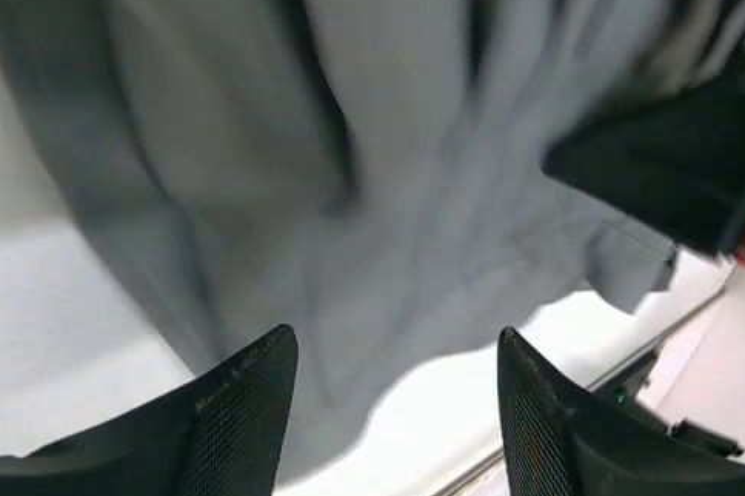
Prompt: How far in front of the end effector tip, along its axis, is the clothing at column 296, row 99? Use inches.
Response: Around 2.1 in forward.

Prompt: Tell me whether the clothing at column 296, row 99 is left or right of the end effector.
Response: Left!

